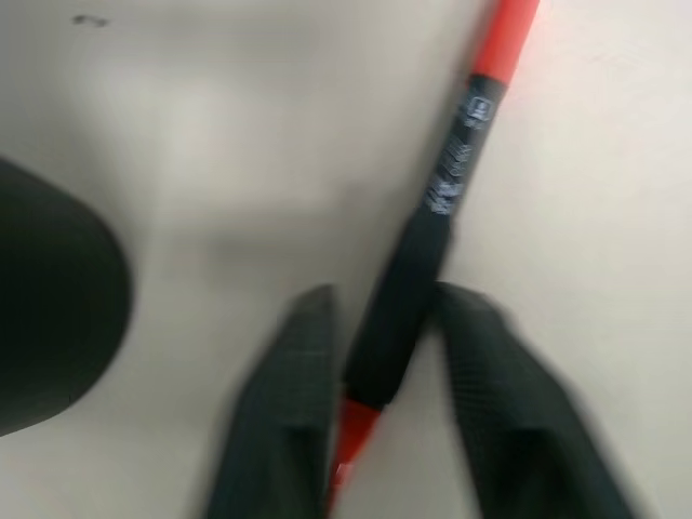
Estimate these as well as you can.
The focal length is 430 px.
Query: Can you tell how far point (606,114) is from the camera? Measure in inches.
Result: 4.0 in.
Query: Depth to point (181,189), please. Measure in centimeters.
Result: 10.6 cm.
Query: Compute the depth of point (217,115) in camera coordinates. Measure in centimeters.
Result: 10.7 cm.
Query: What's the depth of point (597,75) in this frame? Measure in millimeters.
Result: 101 mm.
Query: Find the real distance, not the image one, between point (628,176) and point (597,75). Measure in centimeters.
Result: 2.6 cm.
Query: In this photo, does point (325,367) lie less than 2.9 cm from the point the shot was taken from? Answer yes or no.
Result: No.
